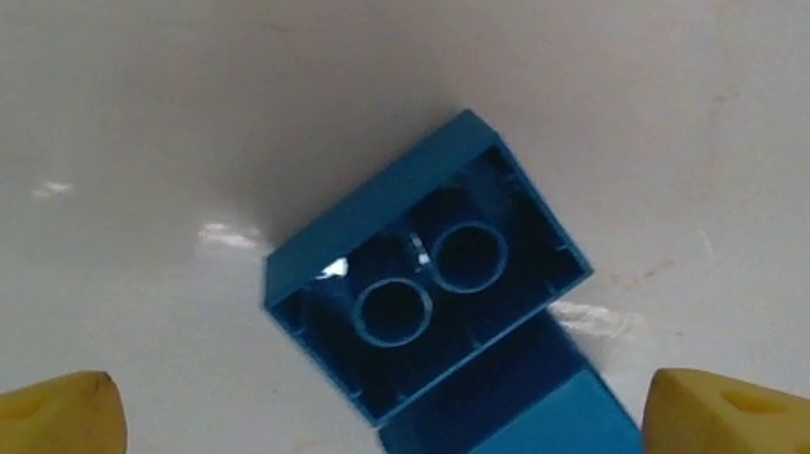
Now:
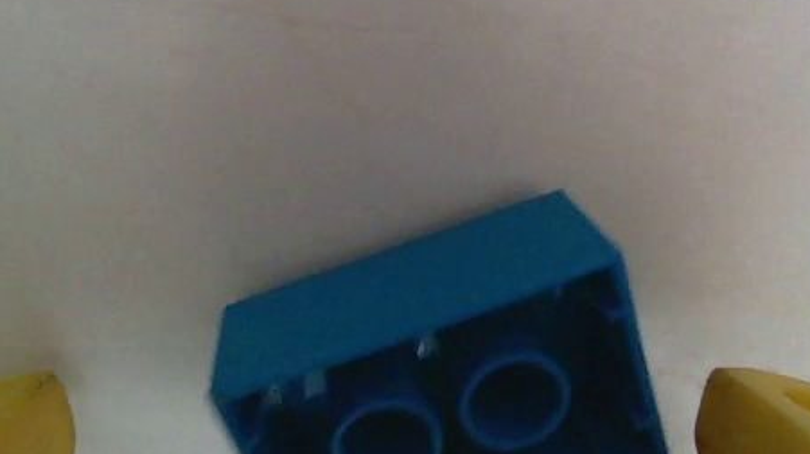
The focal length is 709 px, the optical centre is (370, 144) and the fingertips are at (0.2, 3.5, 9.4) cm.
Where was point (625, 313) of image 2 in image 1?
[519, 175]
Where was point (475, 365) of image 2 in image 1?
[434, 238]
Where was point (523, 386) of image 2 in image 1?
[472, 248]
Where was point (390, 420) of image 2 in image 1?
[390, 293]
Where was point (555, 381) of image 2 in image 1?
[492, 236]
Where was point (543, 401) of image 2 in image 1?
[489, 253]
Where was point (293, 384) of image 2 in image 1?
[316, 288]
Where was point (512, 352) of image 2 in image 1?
[456, 223]
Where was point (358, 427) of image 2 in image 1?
[369, 303]
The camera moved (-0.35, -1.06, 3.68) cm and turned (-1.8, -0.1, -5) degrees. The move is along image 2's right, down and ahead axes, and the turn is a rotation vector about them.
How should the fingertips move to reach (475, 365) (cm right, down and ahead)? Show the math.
Same point in image 1: (434, 238)
Lens distortion: small
With the camera's turn undone = (434, 238) rotated by (1.8, 0.1, 5) degrees = (428, 221)
Shift in y = 221 - 365 = -144 px
Pixels from centre = 221 - 144 = 77 px
Depth = (focal length × move down - pixels from centre × move ahead) / shift = (709 × (-1.06) - 77 × 3.68) / (-144) = (-751.54 - 283.36) / (-144) = -1034.9 / (-144) = 7.2 cm
Right of the camera = (x - centre x) × depth / focal length = (475 - 370) × 7.2 / 709 = 1.1 cm
Down from the camera = (y - centre y) × depth / focal length = (365 - 144) × 7.2 / 709 = 2.2 cm
Offset = (right, down, depth) - fingertips = (1.1, 2.2, 7.2) - (0.2, 3.5, 9.4) = (0.9, -1.3, -2.2) cm
Between the fingers? no
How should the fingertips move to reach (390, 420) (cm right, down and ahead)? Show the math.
Same point in image 1: (390, 293)
Lens distortion: small
With the camera's turn undone = (390, 293) rotated by (1.8, 0.1, 5) degrees = (379, 271)
Shift in y = 271 - 420 = -149 px
Pixels from centre = 271 - 144 = 127 px
Depth = (focal length × move down - pixels from centre × move ahead) / shift = (709 × (-1.06) - 127 × 3.68) / (-149) = (-751.54 - 467.36) / (-149) = -1218.9 / (-149) = 8.2 cm
Right of the camera = (x - centre x) × depth / focal length = (390 - 370) × 8.2 / 709 = 0.2 cm
Down from the camera = (y - centre y) × depth / focal length = (420 - 144) × 8.2 / 709 = 3.2 cm
Offset = (right, down, depth) - fingertips = (0.2, 3.2, 8.2) - (0.2, 3.5, 9.4) = (0.0, -0.3, -1.2) cm
Between the fingers? yes
